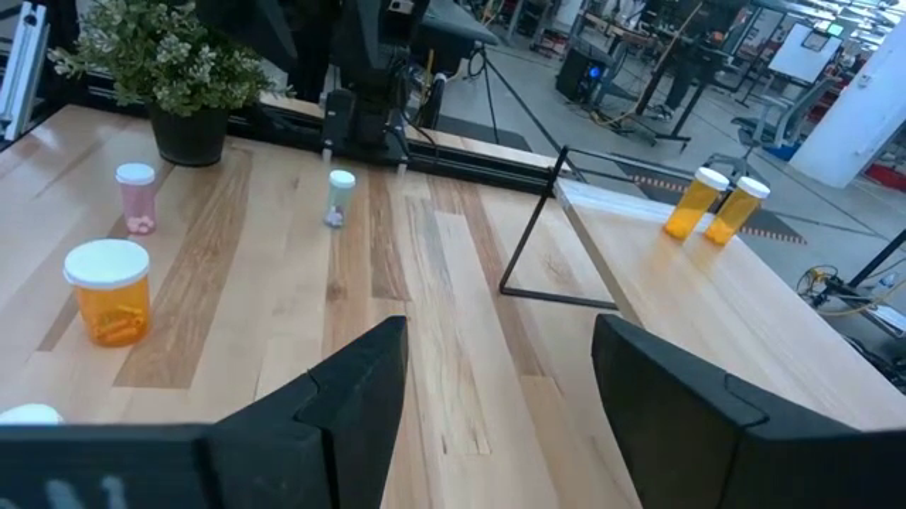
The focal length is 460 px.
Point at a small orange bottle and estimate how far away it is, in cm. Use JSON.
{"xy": [709, 183], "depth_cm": 37.8}
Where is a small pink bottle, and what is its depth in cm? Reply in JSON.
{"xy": [133, 174], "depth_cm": 38.5}
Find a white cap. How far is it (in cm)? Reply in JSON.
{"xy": [108, 262], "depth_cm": 29.6}
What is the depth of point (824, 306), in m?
2.809
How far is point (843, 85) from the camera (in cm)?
462.5
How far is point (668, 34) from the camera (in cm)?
434.6
